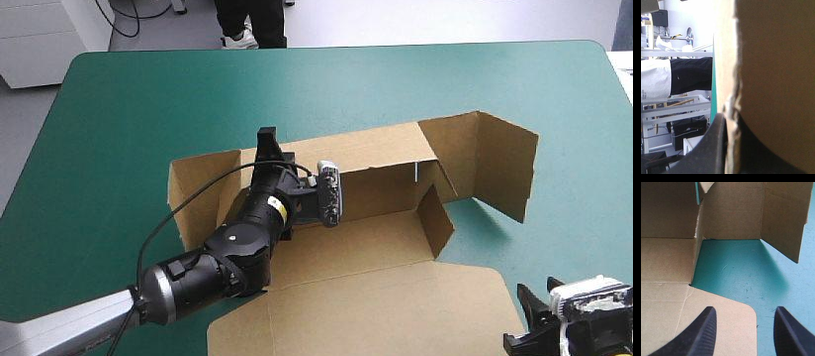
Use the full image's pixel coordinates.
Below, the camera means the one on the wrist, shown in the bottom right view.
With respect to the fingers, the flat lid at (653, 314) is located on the left.
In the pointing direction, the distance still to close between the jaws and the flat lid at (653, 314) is 11.9 centimetres.
